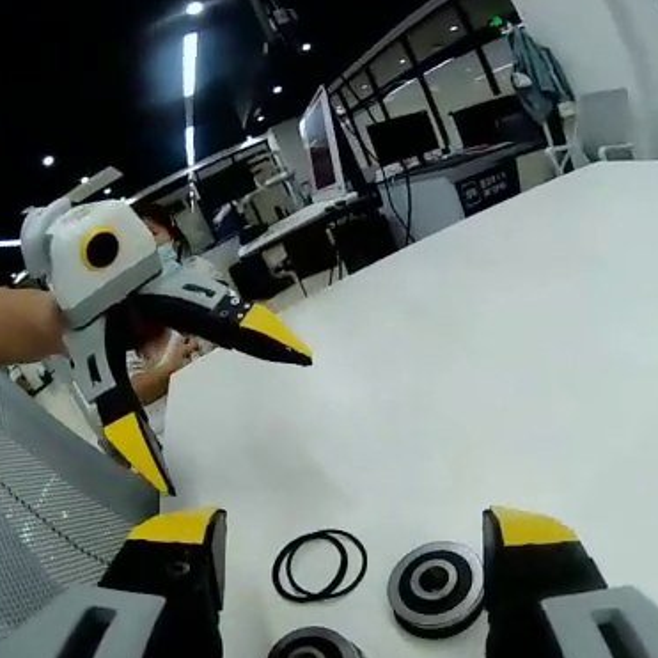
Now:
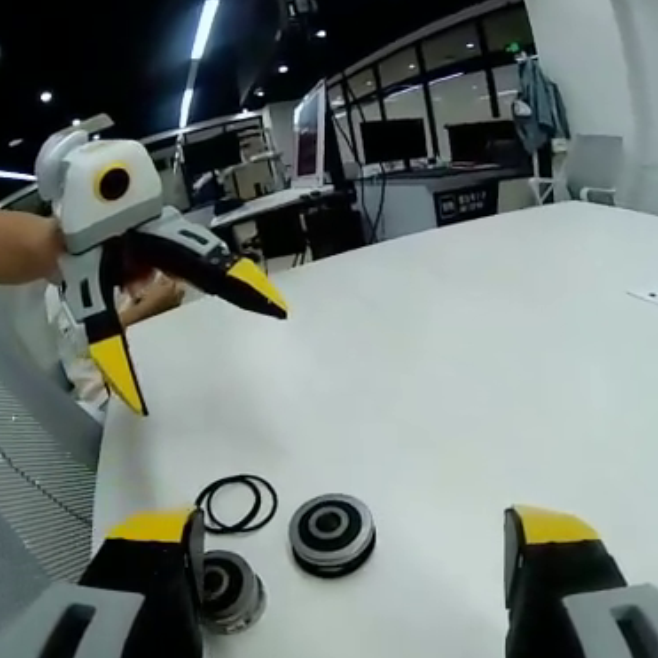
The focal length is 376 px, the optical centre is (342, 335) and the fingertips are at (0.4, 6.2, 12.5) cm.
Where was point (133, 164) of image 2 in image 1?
[119, 224]
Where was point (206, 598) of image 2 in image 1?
out of view
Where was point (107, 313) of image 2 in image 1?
[118, 388]
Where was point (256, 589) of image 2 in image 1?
out of view
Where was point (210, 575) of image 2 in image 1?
[302, 657]
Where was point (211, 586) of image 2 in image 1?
out of view
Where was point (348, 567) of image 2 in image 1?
[460, 625]
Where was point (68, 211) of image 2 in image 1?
[60, 287]
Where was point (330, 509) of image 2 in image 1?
[434, 563]
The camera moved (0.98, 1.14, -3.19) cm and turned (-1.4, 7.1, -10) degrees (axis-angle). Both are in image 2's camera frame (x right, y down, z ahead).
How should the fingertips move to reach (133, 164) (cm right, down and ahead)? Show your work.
Match in image 1: (119, 224)
Lens distortion: too large to triangulate
Estimated depth ≈ 20.0 cm
Right of the camera ≈ -13.6 cm
Down from the camera ≈ -11.2 cm
From the fingertips = (right, down, depth) − fingertips = (-13.6, -11.2, 20.0) − (0.4, 6.2, 12.5) = (-14.0, -17.4, 7.5) cm
Would closing now pinch that exact spot? no
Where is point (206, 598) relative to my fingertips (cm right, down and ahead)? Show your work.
Match in image 1: out of view, so can't triangulate
Estimated depth ≈ 13.1 cm
Right of the camera ≈ -6.1 cm
Down from the camera ≈ 11.9 cm
From the fingertips = (right, down, depth) − fingertips = (-6.1, 11.9, 13.1) − (0.4, 6.2, 12.5) = (-6.5, 5.7, 0.6) cm
Would closing now pinch that exact spot? no
